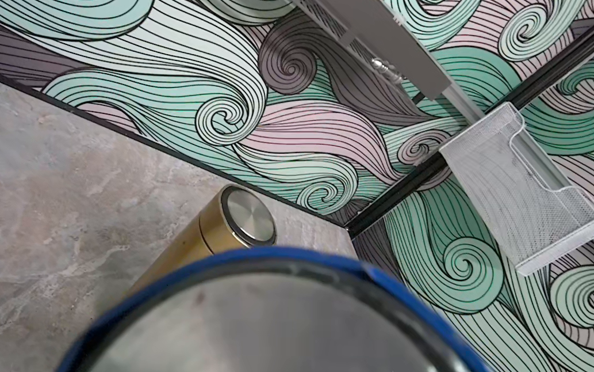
- Please report the distance between the lens and the spot at <15, 93>. A rough figure will do.
- 498mm.
- Please report the distance between the lens and the spot at <31, 39>. A rough figure will do.
- 509mm.
- Please report the distance between the lens and the spot at <513, 72>. A rough figure will do.
- 808mm.
- Please report the distance between the lens and the spot at <11, 187>. A rough figure will do.
- 424mm.
- Please report the distance between the lens and the spot at <56, 302>. A rough figure will do.
- 389mm.
- Please report the distance between the lens and the spot at <6, 351>. A rough figure will do.
- 335mm.
- Work out how far the spot at <566, 18> is from the camera's viewpoint. A rough figure will do.
- 748mm.
- what's the real distance the spot at <513, 72> to the spot at <31, 39>
A rough figure will do.
- 859mm.
